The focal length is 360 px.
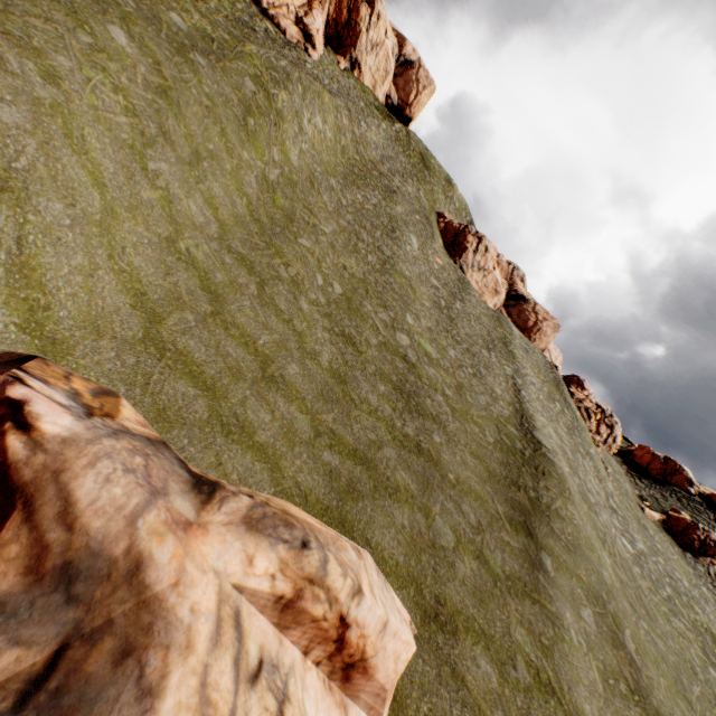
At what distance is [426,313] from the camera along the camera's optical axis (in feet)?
99.9

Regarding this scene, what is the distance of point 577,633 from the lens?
15.1 m

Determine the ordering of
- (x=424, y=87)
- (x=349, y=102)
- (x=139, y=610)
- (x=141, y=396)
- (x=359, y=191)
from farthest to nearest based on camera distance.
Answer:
(x=424, y=87) > (x=349, y=102) > (x=359, y=191) > (x=141, y=396) > (x=139, y=610)

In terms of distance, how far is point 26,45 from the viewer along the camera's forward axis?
10.4 m

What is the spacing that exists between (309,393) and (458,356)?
58.0 ft

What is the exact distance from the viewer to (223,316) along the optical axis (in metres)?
13.9

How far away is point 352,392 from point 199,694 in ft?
42.7

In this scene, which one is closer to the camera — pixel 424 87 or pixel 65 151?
pixel 65 151

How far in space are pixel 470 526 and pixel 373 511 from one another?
5451 millimetres

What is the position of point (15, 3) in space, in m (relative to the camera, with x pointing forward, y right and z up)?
(11.23, -10.75, 11.10)

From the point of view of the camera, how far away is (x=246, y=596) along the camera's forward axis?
22.0 feet

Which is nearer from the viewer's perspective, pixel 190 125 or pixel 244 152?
pixel 190 125

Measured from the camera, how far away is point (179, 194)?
48.2 feet

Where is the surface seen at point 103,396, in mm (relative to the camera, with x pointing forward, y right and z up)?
(7273, -5171, -784)

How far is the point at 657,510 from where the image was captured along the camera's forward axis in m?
42.6

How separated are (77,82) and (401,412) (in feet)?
58.4

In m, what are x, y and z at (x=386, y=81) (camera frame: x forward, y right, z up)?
(60.47, 4.82, 46.77)

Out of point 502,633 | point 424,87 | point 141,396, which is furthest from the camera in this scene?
point 424,87

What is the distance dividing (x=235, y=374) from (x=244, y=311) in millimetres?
3475

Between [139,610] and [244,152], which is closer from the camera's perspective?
[139,610]

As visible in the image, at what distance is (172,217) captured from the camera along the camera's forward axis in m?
13.9

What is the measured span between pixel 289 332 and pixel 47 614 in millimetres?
12968

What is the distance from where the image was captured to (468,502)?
1673cm
